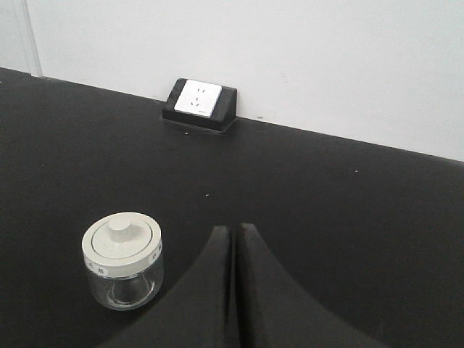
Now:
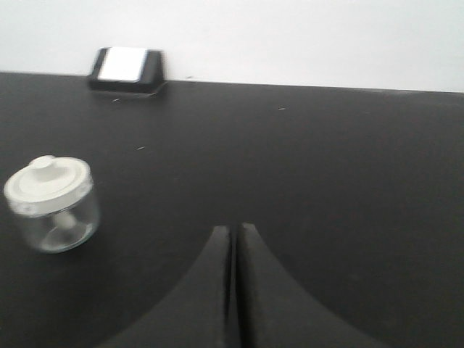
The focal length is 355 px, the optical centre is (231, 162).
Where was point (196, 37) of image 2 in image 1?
[273, 80]
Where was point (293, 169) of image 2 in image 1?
[365, 249]
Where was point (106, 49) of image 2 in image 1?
[183, 81]
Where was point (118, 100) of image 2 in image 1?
[189, 134]
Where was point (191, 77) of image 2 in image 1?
[262, 118]
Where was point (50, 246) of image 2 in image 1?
[116, 303]
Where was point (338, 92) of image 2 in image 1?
[418, 157]
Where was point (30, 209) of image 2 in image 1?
[102, 271]
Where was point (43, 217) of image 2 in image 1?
[114, 279]
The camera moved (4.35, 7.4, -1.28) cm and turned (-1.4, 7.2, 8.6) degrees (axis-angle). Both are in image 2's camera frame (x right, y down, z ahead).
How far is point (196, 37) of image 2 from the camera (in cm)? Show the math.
Match in image 1: (273, 80)
Lens distortion: small
With the camera's turn undone = (273, 80) rotated by (1.4, -7.2, -8.6) degrees = (215, 69)
Parallax in y = 69 - 37 = 32 px
Pixels from centre = 69 - 162 = -93 px
Depth = (focal length · move down - pixels from centre · move ahead) / parallax = (355 · 7.4 - (-93) · (-1.28)) / 32 = (2627 - 119.04) / 32 = 2507.96 / 32 = 78.4 cm
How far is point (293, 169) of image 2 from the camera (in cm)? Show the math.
Match in image 1: (365, 249)
Lens distortion: small
With the camera's turn undone = (365, 249) rotated by (1.4, -7.2, -8.6) degrees = (326, 220)
Parallax in y = 220 - 169 = 51 px
Pixels from centre = 220 - 162 = 58 px
Depth = (focal length · move down - pixels from centre · move ahead) / parallax = (355 · 7.4 - 58 · (-1.28)) / 51 = (2627 - (-74.24)) / 51 = 2701.24 / 51 = 53.0 cm
